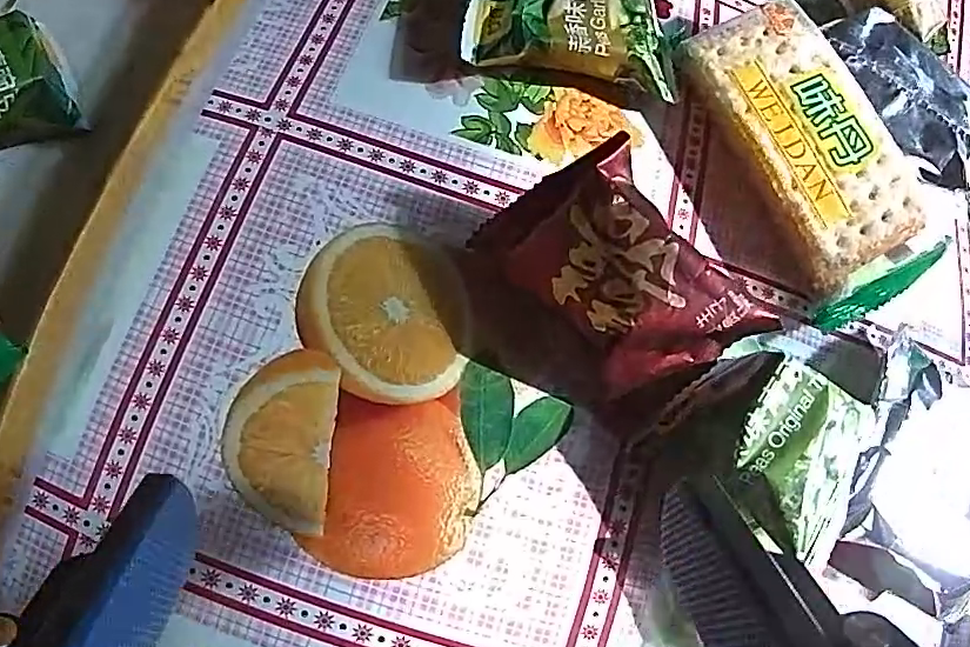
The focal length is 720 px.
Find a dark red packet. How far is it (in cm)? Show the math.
Pixel: (580, 241)
Edge pixels: (540, 183), (695, 366)
Span in pixels = √((695 - 540)² + (366 - 183)²) = 240 px
Actual span ≈ 6.0 cm
Depth = focal length × actual span / span in pixels = 720 × 6.0 / 240 = 18.0 cm
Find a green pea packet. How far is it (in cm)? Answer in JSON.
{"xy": [566, 13], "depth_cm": 21.3}
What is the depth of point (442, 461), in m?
0.175
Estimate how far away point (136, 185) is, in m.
0.165
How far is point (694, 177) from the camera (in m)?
0.215
